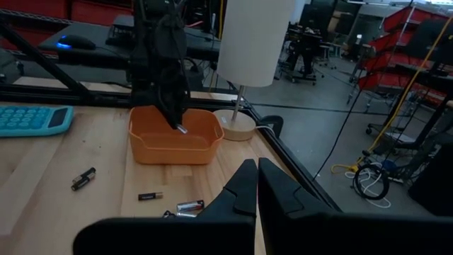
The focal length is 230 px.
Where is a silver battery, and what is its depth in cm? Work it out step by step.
Position in the image: (194, 205)
Edge pixels: (177, 208), (204, 204)
Span in the image = √((204 − 177)² + (208 − 204)²) = 27 px
Actual span ≈ 4.8 cm
Depth = focal length × actual span / span in the image = 230 × 4.8 / 27 = 40.9 cm
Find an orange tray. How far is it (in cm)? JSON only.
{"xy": [151, 149], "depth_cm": 48.3}
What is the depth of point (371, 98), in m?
4.055
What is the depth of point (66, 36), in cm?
87.4
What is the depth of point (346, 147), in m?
2.650
